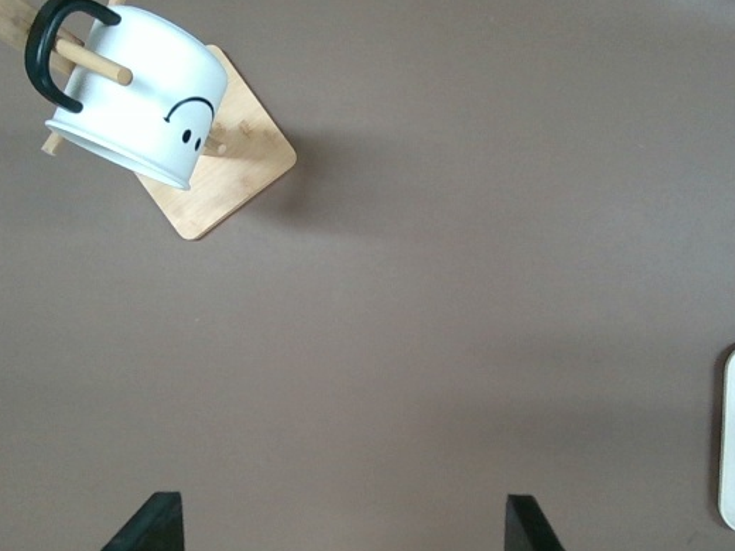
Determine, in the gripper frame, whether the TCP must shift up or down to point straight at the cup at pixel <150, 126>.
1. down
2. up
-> 2.
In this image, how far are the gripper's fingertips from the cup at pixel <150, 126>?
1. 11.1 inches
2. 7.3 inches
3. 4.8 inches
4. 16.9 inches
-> 1.
